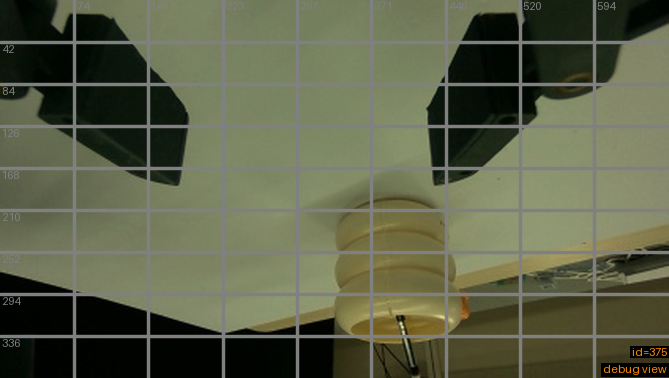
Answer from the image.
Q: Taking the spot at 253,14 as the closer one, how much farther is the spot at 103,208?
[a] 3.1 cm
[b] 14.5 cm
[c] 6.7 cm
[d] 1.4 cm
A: [b] 14.5 cm
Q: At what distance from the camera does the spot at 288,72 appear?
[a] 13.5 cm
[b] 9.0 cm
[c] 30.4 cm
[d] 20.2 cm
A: [d] 20.2 cm
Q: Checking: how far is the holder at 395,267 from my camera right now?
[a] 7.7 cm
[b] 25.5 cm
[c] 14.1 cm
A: [b] 25.5 cm
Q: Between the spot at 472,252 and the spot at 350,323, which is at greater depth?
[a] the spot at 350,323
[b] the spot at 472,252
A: [b] the spot at 472,252
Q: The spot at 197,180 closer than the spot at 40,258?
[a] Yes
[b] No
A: [a] Yes
